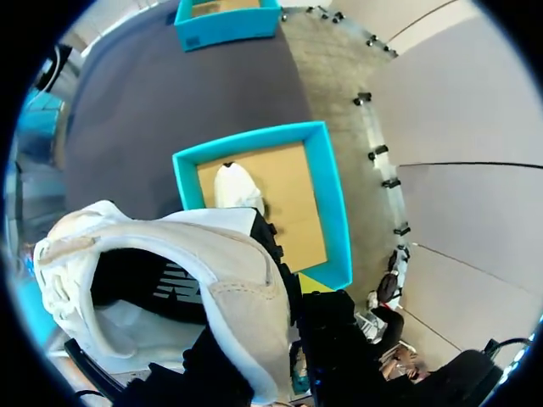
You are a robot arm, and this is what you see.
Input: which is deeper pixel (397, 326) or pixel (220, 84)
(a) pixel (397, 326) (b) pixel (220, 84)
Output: a
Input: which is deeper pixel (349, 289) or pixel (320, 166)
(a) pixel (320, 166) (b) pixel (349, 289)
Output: b
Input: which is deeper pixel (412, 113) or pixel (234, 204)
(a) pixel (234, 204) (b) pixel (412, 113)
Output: b
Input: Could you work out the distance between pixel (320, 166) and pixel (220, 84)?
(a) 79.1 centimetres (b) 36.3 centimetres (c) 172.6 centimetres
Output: b
